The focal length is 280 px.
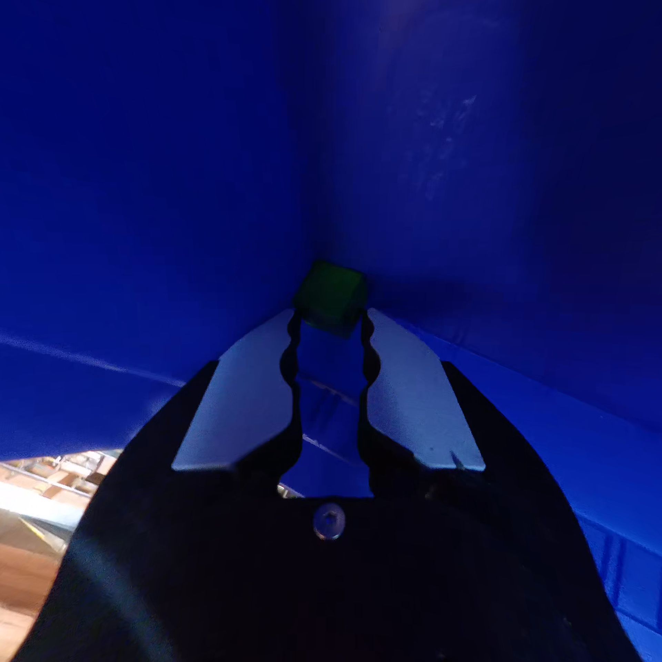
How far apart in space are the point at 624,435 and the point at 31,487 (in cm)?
496.1

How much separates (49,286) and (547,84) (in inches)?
3.62

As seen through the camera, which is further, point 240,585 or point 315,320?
point 315,320

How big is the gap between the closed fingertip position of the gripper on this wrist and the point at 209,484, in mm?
98

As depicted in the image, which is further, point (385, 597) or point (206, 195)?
point (206, 195)

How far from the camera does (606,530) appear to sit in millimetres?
121

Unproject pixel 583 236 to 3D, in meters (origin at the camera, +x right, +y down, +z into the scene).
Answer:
(0.060, -0.023, 0.066)

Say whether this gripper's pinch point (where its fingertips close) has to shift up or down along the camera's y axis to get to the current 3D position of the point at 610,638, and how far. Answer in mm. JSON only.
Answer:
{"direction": "down", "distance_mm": 55}

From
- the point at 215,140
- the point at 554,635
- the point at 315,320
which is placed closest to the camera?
the point at 554,635

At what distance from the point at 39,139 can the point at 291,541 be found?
69 mm

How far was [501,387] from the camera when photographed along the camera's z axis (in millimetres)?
138

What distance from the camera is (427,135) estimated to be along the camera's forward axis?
0.06 m

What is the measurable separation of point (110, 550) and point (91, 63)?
0.08m

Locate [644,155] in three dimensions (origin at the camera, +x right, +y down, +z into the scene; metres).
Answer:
(0.056, -0.031, 0.049)

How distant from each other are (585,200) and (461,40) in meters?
0.04

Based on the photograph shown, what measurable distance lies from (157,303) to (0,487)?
404.1 cm

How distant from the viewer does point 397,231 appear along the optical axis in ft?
0.30

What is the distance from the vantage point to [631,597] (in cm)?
11.4

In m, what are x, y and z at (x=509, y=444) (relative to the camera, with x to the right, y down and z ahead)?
(0.044, 0.028, 0.068)

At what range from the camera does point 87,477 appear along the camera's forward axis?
3.85 metres

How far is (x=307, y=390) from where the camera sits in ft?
0.46

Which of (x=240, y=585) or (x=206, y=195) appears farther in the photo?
(x=206, y=195)

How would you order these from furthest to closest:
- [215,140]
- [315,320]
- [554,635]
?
[315,320] > [215,140] > [554,635]

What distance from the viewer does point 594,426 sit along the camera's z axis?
0.13 metres

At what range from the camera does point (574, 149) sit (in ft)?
0.17

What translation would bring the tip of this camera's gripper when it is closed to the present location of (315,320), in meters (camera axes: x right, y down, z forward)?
(-0.007, 0.004, -0.014)

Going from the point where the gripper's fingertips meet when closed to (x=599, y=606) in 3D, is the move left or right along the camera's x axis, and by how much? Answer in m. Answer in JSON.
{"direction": "right", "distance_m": 0.043}
